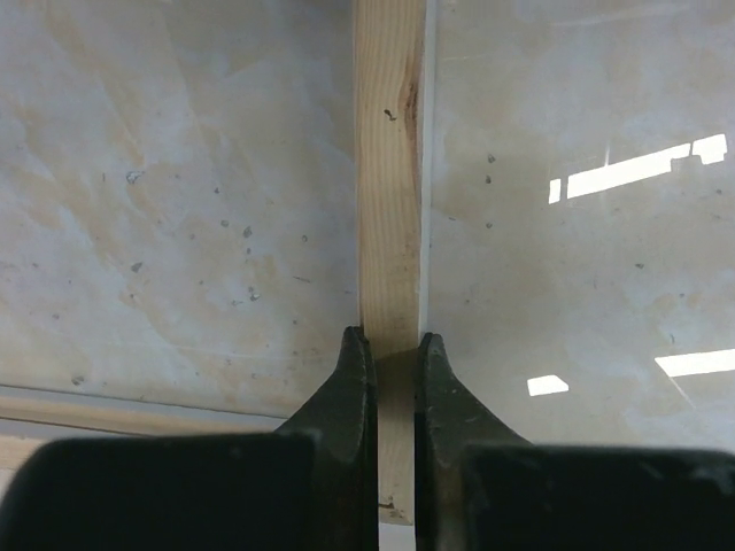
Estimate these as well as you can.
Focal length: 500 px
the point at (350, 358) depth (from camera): 0.12 meters
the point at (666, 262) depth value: 0.13 meters
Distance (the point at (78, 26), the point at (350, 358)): 0.12 meters
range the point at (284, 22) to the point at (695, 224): 0.12 meters
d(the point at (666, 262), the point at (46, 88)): 0.19 meters
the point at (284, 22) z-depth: 0.13 meters
